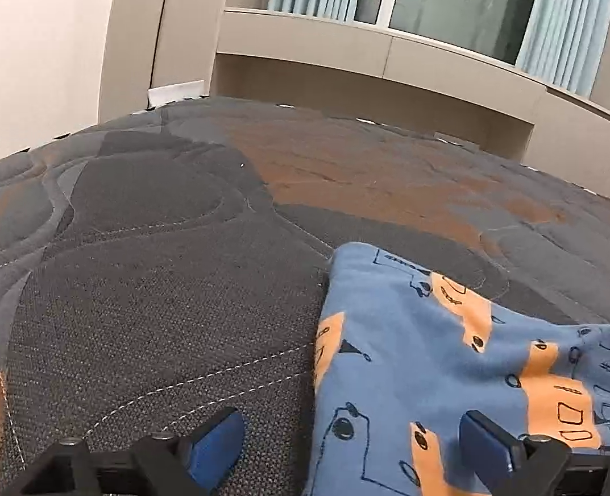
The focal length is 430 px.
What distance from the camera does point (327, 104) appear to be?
73.04 inches

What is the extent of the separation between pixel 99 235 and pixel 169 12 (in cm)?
161.7

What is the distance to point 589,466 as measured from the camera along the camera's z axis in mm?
72

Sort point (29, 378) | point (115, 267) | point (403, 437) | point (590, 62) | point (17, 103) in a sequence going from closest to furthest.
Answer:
point (403, 437), point (29, 378), point (115, 267), point (17, 103), point (590, 62)

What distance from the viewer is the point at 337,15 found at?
6.117ft

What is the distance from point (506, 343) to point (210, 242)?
0.711ft

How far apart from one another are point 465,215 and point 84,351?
1.514 ft

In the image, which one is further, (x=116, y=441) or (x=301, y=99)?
(x=301, y=99)

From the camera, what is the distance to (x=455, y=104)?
176.1cm

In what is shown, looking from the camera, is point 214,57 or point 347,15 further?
point 347,15

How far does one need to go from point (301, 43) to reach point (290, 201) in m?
1.361

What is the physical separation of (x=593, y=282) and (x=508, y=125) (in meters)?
1.541

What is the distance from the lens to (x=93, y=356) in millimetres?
186

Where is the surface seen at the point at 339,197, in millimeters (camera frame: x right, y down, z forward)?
(37, -56, 472)

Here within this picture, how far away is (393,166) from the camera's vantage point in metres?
0.691

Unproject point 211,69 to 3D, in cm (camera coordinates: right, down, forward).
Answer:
(-38.9, -73.0, 160.9)

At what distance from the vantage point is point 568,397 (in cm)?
16.9

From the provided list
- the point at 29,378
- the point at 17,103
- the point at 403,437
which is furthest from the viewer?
the point at 17,103

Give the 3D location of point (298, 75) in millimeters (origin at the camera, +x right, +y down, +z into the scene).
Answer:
(-46, -776, 1813)

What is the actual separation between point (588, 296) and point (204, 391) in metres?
0.381

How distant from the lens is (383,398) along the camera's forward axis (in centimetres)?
14.5

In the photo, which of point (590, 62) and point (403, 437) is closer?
point (403, 437)

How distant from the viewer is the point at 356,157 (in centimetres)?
69.0
